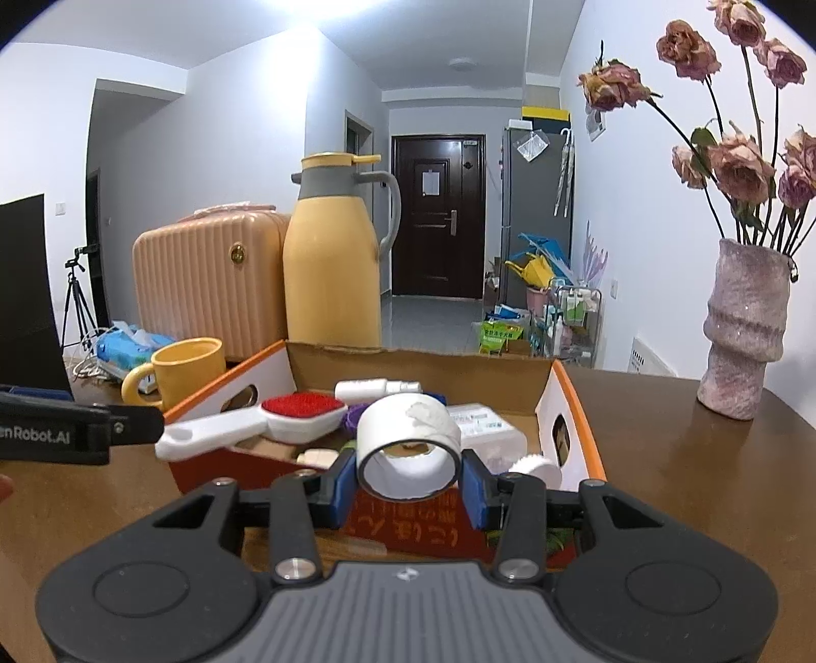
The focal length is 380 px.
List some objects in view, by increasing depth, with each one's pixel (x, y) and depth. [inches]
dried pink rose: [616, 84], 9.9 in
dried pink rose: [683, 157], 14.5 in
yellow mug: [181, 369], 14.6 in
cardboard box: [538, 397], 16.0 in
white bottle: [351, 392], 16.4 in
blue tissue pack: [115, 347], 17.6 in
yellow thermos jug: [332, 254], 18.5 in
pink suitcase: [217, 272], 19.5 in

